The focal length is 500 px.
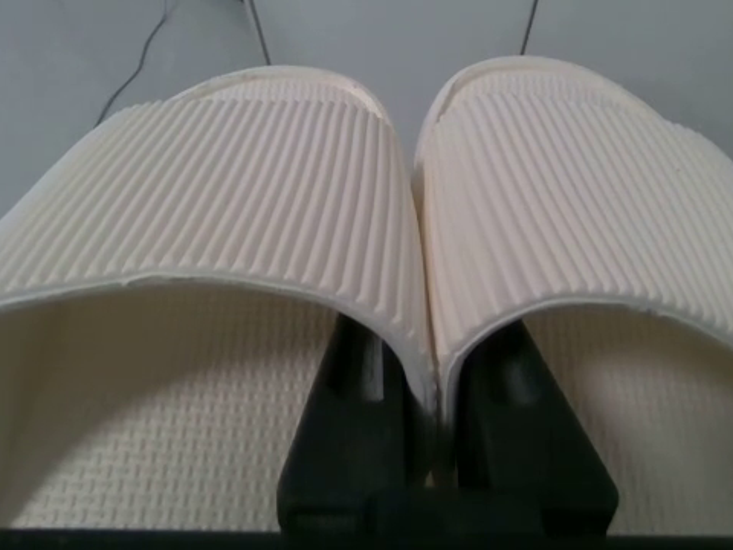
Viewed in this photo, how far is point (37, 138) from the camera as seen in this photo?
983mm

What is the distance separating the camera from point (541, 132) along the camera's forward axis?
129 millimetres

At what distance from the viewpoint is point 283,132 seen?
124 mm

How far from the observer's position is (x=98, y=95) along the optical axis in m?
1.01

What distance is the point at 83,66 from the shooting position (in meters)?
1.05

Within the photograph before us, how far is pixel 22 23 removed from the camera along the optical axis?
112.5 cm

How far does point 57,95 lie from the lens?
102.5 centimetres

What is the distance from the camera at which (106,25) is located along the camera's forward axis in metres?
1.09

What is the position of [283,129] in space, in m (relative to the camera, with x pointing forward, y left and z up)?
(0.126, 0.021, 0.037)

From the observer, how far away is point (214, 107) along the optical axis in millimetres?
136
